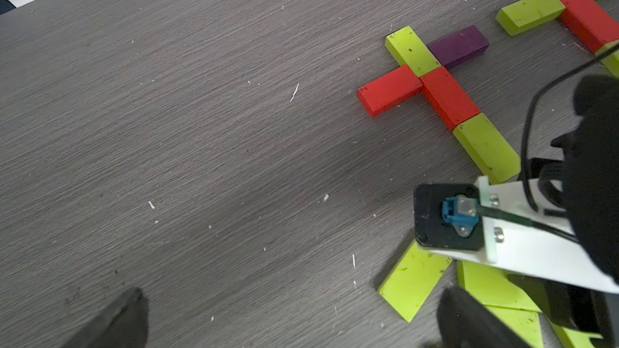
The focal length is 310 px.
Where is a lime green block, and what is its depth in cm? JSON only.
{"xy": [406, 46], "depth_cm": 33.4}
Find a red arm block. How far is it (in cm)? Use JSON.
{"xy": [449, 99], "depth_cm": 30.3}
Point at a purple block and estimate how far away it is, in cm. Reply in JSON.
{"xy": [461, 46], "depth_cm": 32.7}
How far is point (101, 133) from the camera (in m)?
0.359
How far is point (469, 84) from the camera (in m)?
0.324
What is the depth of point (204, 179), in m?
0.316
